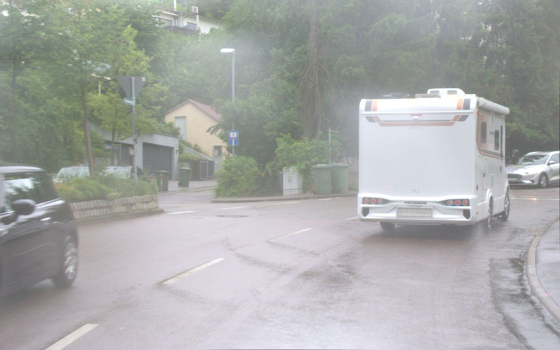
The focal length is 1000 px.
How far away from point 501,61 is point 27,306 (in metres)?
40.4

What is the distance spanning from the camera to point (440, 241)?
18.0m

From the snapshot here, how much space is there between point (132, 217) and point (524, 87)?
96.1 feet

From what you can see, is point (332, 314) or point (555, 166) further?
point (555, 166)

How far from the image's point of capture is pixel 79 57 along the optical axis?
2314 cm

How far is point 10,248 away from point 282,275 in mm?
4581

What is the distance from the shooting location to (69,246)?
36.5 ft

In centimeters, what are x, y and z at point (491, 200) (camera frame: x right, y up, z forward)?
(389, -52, 1819)

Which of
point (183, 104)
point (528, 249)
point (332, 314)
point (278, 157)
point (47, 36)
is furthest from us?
point (183, 104)

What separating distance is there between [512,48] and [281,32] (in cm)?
1554

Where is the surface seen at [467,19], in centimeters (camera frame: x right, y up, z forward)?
(808, 645, 4256)

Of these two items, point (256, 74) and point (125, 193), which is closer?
point (125, 193)

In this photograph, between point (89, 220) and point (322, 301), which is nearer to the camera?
point (322, 301)

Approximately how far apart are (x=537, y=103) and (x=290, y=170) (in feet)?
52.1

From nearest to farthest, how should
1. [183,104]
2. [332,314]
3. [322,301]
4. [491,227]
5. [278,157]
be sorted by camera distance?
[332,314] < [322,301] < [491,227] < [278,157] < [183,104]

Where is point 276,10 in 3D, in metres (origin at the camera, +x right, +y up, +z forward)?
(-0.12, 9.89, 61.61)

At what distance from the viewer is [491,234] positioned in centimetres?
1789

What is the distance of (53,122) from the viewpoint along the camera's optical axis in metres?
42.7

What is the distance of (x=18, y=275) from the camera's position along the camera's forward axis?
9.28 m

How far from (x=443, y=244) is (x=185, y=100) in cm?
6049

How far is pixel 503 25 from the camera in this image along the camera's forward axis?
4814 cm

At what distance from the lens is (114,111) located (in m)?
53.1

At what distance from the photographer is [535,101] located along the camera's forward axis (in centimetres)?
4724
